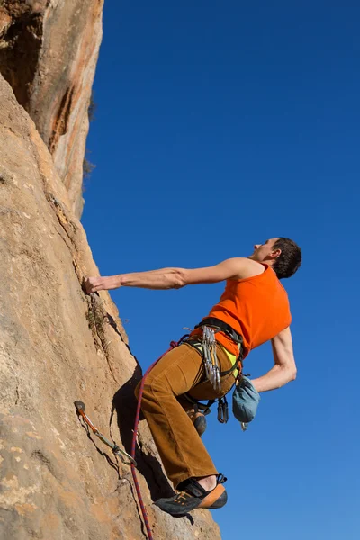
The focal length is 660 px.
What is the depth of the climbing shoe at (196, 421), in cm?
635.2
